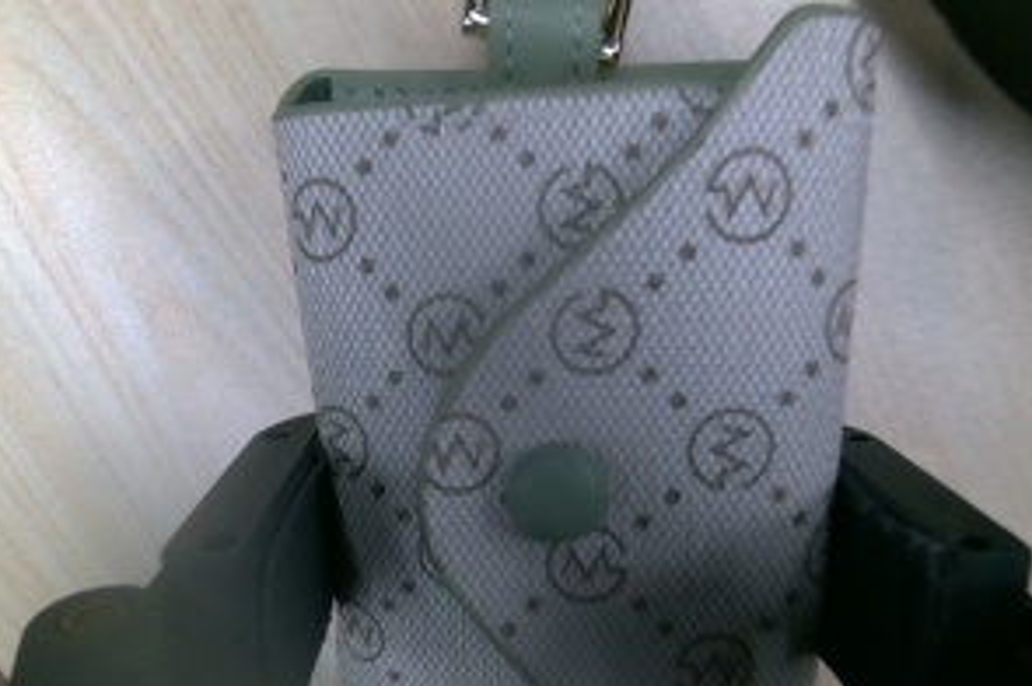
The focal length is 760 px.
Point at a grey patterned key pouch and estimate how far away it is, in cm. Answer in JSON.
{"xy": [575, 225], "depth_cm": 7.2}
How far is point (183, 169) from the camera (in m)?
0.11
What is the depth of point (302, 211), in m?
0.07
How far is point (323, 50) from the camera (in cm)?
10.4
